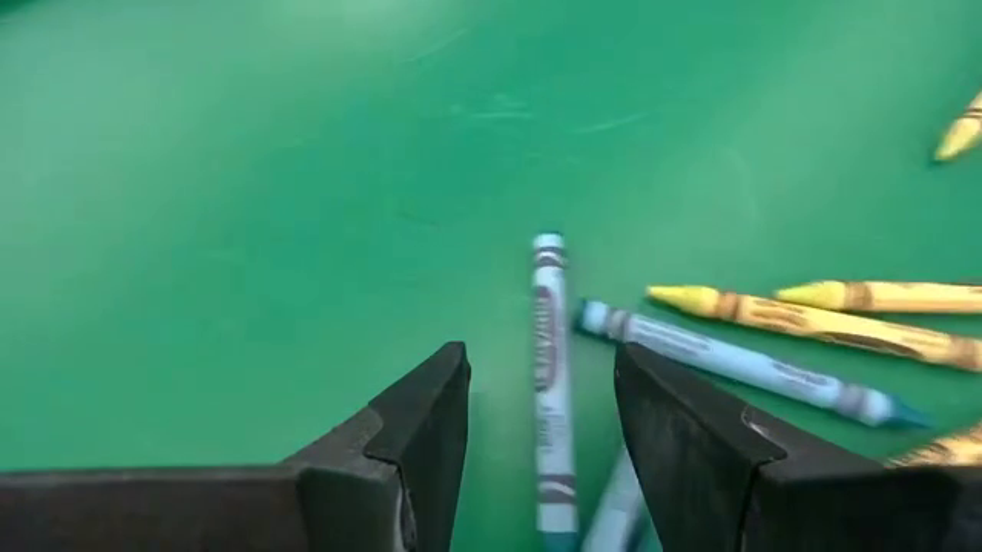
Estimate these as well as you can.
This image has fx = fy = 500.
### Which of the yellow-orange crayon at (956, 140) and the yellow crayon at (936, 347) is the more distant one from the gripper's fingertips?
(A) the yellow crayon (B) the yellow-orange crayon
(B) the yellow-orange crayon

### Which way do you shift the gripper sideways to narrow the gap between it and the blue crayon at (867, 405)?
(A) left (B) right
(B) right

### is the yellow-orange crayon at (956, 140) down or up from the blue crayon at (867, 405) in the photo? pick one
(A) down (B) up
(B) up

